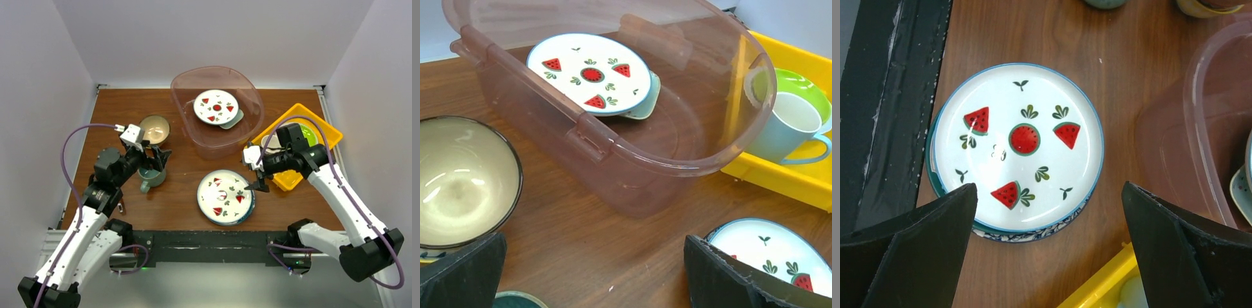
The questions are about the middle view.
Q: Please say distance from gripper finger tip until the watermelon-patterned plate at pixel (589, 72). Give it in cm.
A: 43.3 centimeters
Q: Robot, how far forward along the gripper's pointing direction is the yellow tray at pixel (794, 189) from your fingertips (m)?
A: 0.234 meters
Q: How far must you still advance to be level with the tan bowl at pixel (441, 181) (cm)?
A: 13.5 centimeters
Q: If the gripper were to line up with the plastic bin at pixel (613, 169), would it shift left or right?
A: right
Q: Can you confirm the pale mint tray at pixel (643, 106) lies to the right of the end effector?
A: yes
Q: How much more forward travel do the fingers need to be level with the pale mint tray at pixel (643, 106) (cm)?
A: 36.1 centimeters
